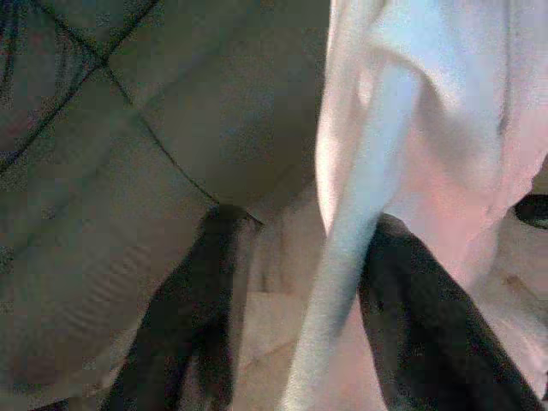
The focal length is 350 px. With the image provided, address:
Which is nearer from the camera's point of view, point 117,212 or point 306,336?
point 306,336

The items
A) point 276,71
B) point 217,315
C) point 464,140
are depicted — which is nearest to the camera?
point 217,315

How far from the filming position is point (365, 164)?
75mm

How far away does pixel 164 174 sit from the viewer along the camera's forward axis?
1.744 ft

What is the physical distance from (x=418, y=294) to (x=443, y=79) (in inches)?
2.05

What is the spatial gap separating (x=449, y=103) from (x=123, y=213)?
1.750 ft

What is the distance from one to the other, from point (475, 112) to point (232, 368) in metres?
0.088

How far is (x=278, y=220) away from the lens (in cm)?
88.6

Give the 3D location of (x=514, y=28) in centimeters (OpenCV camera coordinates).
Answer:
(7.0, -5.1, 10.0)

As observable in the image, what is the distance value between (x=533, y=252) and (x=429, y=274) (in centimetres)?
73.4

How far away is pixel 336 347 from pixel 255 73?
0.511 meters

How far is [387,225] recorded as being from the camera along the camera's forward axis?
0.076 m

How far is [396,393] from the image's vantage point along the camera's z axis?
0.217 feet

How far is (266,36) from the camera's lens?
541 mm

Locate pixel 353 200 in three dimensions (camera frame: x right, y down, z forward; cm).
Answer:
(1.7, -0.1, 7.6)

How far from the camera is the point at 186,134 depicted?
1.764 ft

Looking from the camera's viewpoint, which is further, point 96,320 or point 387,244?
point 96,320

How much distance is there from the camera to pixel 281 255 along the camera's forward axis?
34.02 inches

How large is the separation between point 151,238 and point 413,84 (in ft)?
1.723

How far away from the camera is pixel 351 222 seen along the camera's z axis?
7.5cm

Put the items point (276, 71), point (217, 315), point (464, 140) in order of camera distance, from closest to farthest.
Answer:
point (217, 315) → point (464, 140) → point (276, 71)

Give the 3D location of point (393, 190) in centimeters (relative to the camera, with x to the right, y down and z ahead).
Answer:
(2.9, -0.3, 8.4)

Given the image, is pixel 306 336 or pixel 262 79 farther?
pixel 262 79
